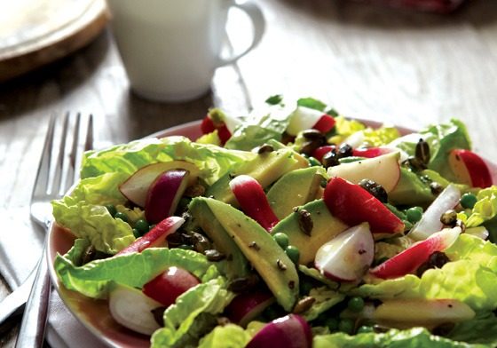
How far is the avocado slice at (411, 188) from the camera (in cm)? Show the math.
Edge pixels: (388, 196), (435, 196)
Actual size ≈ 2.0 cm
Size in pixels = 435 − 388 = 47 px
Focal length ≈ 1260 px
Distance from the camera = focal length × actual size / size in pixels = 1260 × 2.0 / 47 = 53.6 cm
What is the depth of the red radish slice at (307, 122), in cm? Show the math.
Edge pixels: (288, 123), (335, 123)
Actual size ≈ 2.2 cm
Size in pixels = 335 − 288 = 47 px
Distance from the camera = focal length × actual size / size in pixels = 1260 × 2.2 / 47 = 59.0 cm
